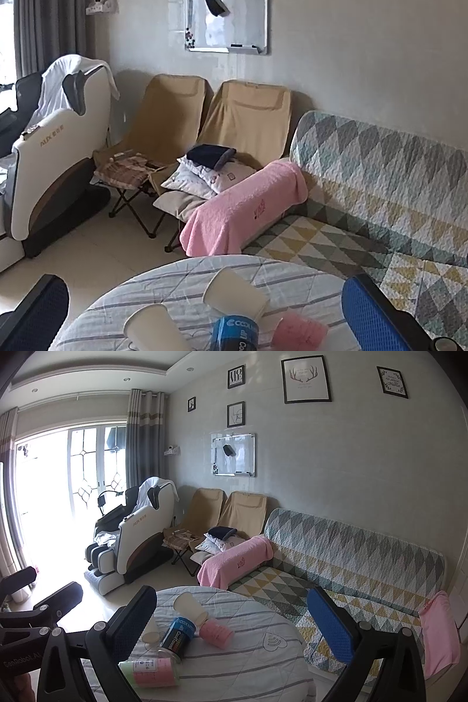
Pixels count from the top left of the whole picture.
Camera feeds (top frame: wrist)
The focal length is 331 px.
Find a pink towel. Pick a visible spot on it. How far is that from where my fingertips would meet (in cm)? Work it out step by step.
Where the fingertips would meet: at (201, 266), depth ≈ 13.1 cm
Pink towel: at (243, 209), depth ≈ 115.6 cm
Ahead = object depth - fingertip depth = 115.6 - 13.1 = 102.5 cm
Right of the fingertips ≈ 14.5 cm
Down from the fingertips ≈ 6.7 cm
Total distance = sqrt(ahead^2 + right^2 + down^2) = sqrt(102.5^2 + 14.5^2 + 6.7^2) = 103.7 cm
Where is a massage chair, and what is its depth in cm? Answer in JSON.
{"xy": [39, 166], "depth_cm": 159.7}
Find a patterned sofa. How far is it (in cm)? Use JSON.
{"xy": [425, 204], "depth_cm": 112.8}
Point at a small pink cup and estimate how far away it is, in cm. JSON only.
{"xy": [299, 335], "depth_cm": 39.9}
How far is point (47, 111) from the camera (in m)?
2.01
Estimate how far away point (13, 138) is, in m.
1.98
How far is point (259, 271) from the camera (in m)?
0.60
